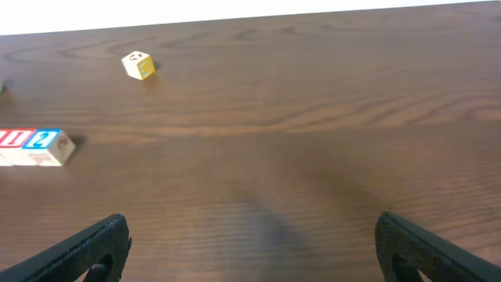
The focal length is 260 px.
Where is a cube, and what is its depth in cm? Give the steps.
Position in the image: (16, 136)
Opposite edges: (18, 129), (18, 164)
Size in pixels = 164 - 129 = 35 px
Physical size ≈ 3.9 cm
Distance = focal length × physical size / size in pixels = 260 × 3.9 / 35 = 29.0 cm
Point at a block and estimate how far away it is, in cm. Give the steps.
Position in the image: (138, 61)
Opposite edges: (132, 52), (145, 77)
Size in pixels = √((145 - 132)² + (77 - 52)²) = 28 px
Physical size ≈ 4.4 cm
Distance = focal length × physical size / size in pixels = 260 × 4.4 / 28 = 40.9 cm
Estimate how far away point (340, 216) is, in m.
0.226
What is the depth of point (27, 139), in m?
0.272
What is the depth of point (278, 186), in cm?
25.1
